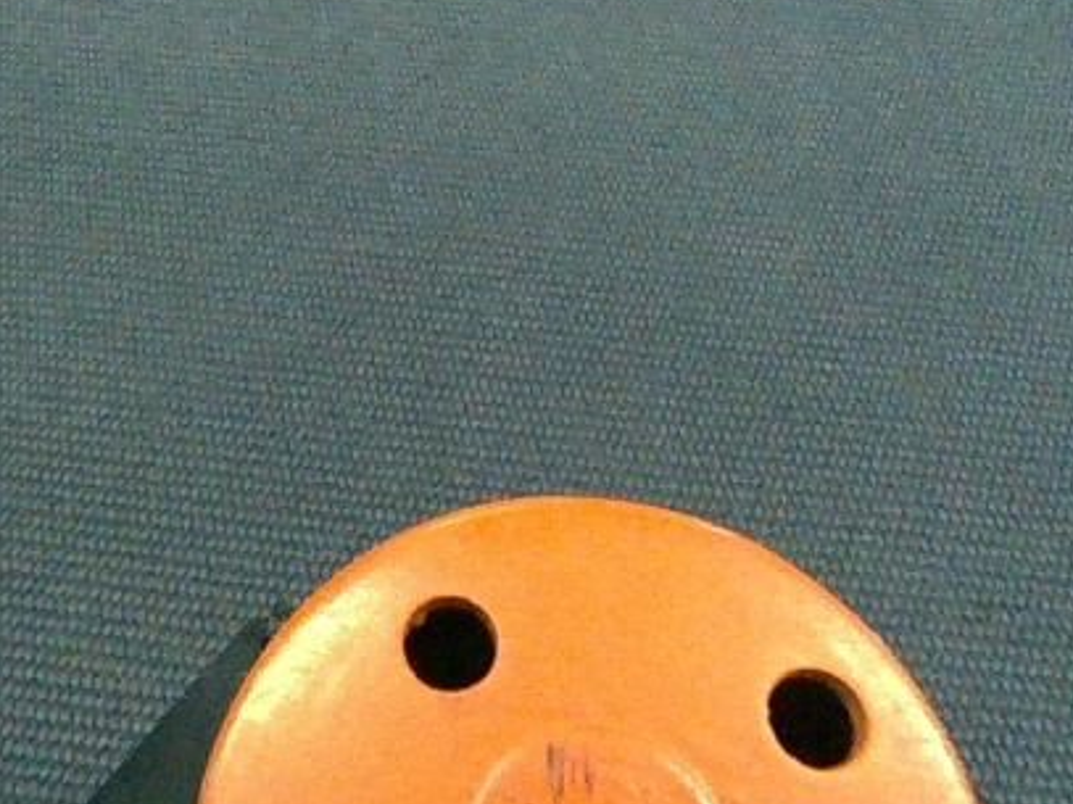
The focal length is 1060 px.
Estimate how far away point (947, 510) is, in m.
0.16
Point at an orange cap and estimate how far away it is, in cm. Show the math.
Location: (586, 792)
Edge pixels: (214, 756), (955, 756)
Apparent size = 955 - 214 = 741 px
Physical size ≈ 4.8 cm
Distance from the camera = focal length · physical size / apparent size = 1060 · 4.8 / 741 = 6.9 cm
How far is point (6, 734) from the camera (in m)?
0.14
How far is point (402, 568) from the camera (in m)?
0.07
